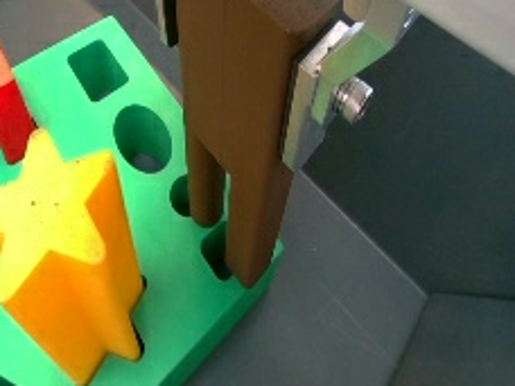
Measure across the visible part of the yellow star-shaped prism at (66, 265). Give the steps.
Actual size ≈ 10.3 cm
Edge pixels: (27, 152), (101, 363)
Apparent size = √((101 − 27)² + (363 − 152)²) = 224 px
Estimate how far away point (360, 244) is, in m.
0.294
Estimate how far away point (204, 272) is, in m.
0.224
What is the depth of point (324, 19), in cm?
10.8
